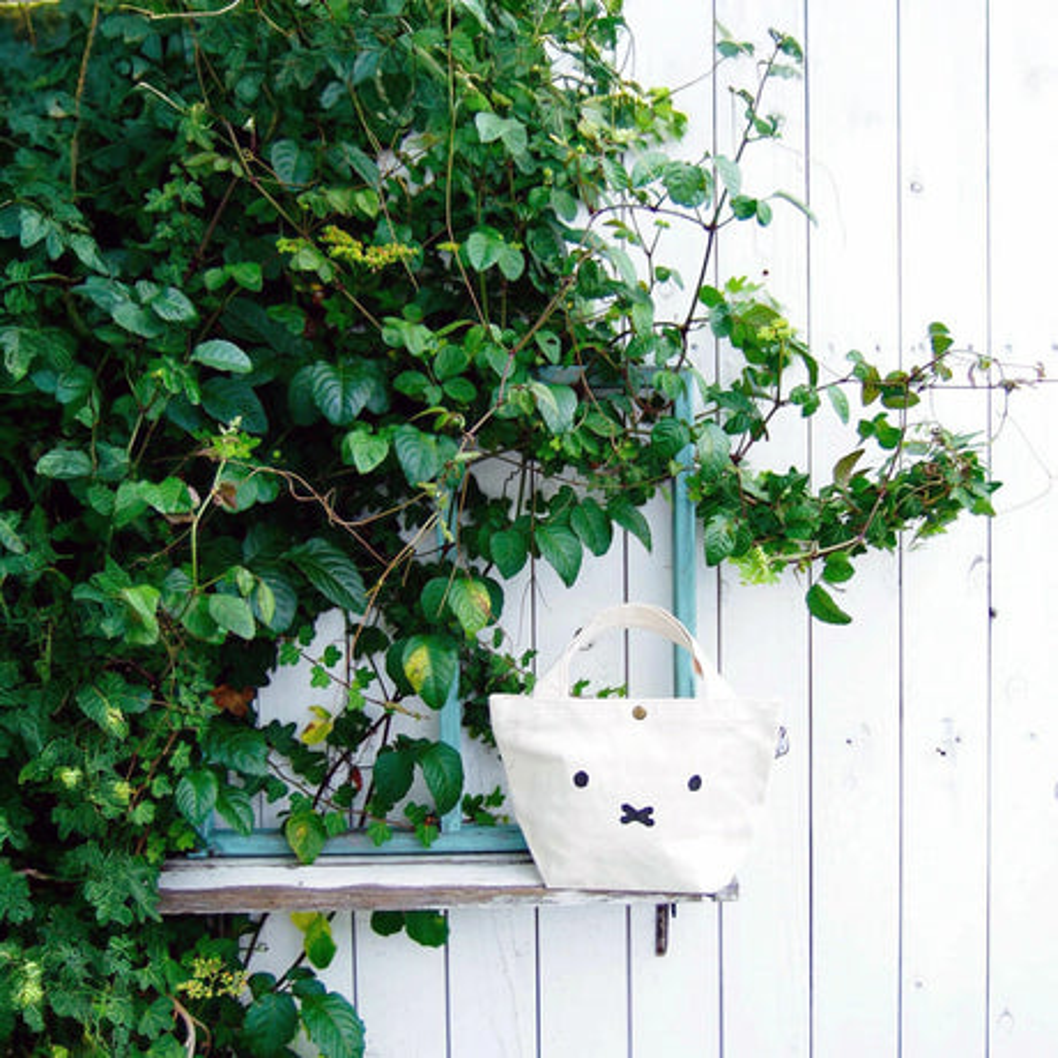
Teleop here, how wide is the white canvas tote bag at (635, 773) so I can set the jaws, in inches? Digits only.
11.4
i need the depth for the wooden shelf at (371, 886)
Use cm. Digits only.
156.4
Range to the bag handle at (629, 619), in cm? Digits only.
157.2
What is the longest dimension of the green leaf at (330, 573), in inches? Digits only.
3.6
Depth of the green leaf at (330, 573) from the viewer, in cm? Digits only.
154.3
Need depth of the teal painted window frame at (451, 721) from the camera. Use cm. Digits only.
163.9
